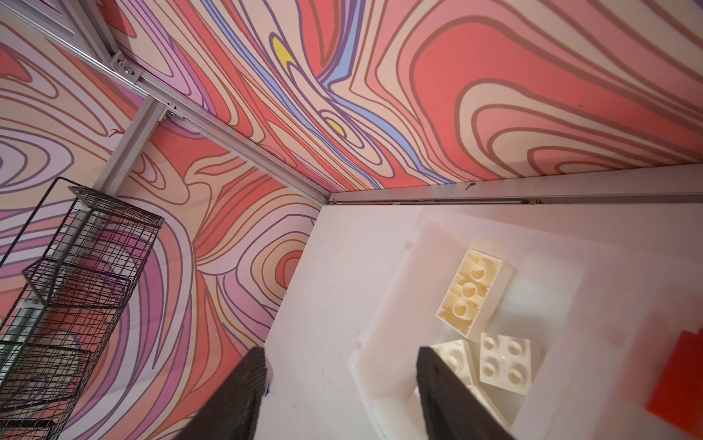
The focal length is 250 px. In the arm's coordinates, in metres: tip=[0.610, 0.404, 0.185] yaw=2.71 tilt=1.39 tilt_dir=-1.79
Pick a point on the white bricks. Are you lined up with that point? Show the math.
White bricks: at (473, 292)
Going straight down, the gripper lands at: (523, 426)
Gap right in the image: about 0.010 m, after correcting for the viewing angle (in raw pixels, the point is left of the landing spot)
Gap up in the image: about 0.083 m
Image right, in the arm's axes = (cos(yaw), sin(yaw)) = (cos(2.71), sin(2.71)) = (-0.908, 0.418)
Image up, in the arm's axes = (-sin(yaw), cos(yaw)) = (-0.418, -0.908)
Move = gap right * image right + gap up * image up = 0.010 * (-0.908, 0.418) + 0.083 * (-0.418, -0.908) = (-0.044, -0.071) m
Goal = tip + move = (0.610, 0.404) + (-0.044, -0.071) = (0.566, 0.333) m
Length of the move = sqrt((-0.044)^2 + (-0.071)^2) = 0.084 m
Lined up (within 0.02 m)? 0.084 >= 0.02, so no
